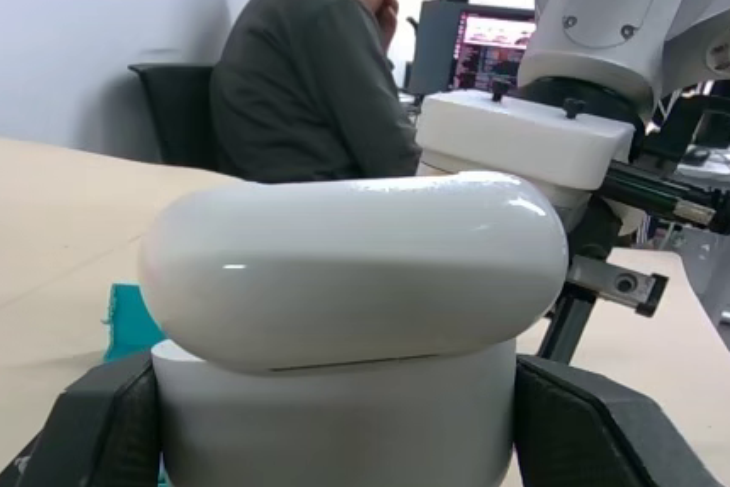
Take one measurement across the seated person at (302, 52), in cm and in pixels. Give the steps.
Actual span ~ 25.3 cm
Opposite edges: (222, 57), (386, 48)
Span in pixels = sqrt((386 - 222)**2 + (57 - 48)**2) = 164 px
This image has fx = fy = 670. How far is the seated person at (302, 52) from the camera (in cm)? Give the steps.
Depth = focal length * actual span / span in pixels = 670 * 25.3 / 164 = 103.4 cm
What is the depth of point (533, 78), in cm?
21.6
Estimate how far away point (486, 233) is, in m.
0.079
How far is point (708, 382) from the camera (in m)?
0.372
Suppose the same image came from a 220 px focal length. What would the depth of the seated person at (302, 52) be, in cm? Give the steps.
Depth = focal length * actual span / span in pixels = 220 * 25.3 / 164 = 33.9 cm
